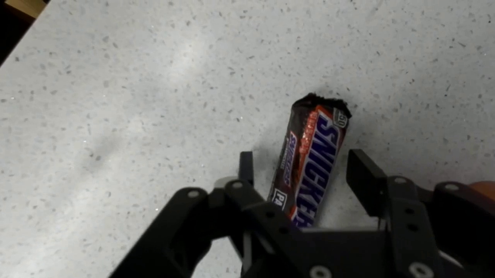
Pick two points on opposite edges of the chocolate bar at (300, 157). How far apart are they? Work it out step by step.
Physical size ≈ 3.0 cm
Endpoints: (281, 151), (333, 167)
Size in the image = √((333 - 281)² + (167 - 151)²) = 54 px
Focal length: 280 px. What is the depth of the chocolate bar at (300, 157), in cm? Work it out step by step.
Depth = focal length · physical size / size in the image = 280 · 3.0 / 54 = 15.6 cm
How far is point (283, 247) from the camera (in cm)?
7.9
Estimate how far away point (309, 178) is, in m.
0.155
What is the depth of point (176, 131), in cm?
17.9
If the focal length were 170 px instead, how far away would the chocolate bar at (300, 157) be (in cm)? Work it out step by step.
Depth = focal length · physical size / size in the image = 170 · 3.0 / 54 = 9.4 cm
